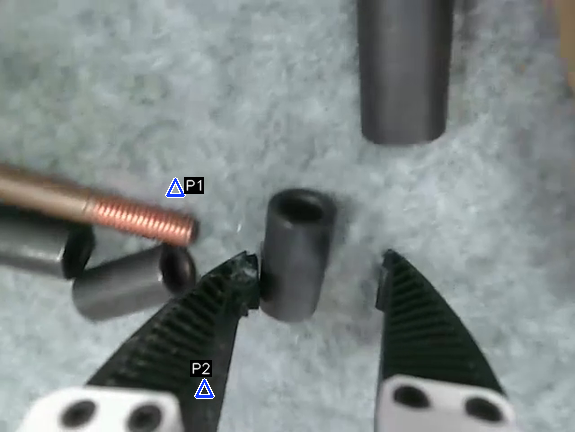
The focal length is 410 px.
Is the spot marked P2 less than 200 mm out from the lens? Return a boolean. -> True
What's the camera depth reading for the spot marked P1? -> Along the camera's viewing axis, the spot marked P1 is 113 mm out.
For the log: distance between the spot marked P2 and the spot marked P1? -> The actual distance between the spot marked P2 and the spot marked P1 is close to 53 mm.
